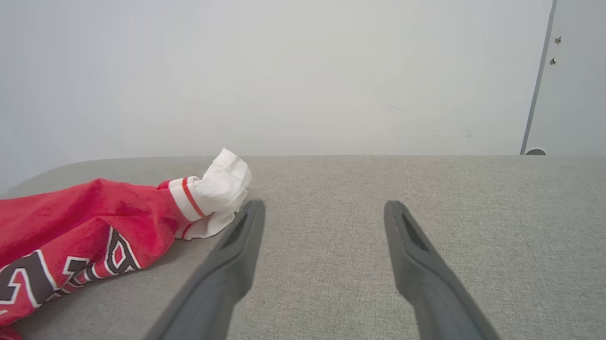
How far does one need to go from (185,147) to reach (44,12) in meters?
0.43

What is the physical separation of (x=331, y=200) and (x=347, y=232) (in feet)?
0.19

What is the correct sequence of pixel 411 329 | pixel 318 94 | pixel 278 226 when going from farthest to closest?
1. pixel 318 94
2. pixel 278 226
3. pixel 411 329

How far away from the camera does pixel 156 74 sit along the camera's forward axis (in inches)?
27.20

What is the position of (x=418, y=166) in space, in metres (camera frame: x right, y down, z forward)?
(0.154, -0.005, 0.400)

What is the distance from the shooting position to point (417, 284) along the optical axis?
80 mm

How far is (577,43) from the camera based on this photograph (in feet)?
1.70

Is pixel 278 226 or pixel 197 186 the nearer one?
pixel 197 186

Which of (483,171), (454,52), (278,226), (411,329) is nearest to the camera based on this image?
(411,329)

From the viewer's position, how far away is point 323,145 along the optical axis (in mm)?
674

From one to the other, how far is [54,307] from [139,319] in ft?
0.30

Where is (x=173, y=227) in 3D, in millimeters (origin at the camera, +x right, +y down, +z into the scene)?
(-122, 55, 303)

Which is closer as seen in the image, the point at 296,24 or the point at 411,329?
the point at 411,329

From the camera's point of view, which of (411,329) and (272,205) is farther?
(272,205)

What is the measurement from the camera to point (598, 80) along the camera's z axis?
0.54 meters

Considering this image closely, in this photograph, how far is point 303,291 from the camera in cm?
24.6

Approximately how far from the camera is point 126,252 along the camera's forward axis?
284 millimetres

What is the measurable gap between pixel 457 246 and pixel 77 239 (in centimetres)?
32.5

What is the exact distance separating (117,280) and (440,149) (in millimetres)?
572

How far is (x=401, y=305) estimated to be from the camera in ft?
0.73

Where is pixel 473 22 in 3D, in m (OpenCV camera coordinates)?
(0.293, -0.253, 0.495)

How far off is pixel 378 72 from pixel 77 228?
0.51m

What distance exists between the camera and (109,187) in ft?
0.96
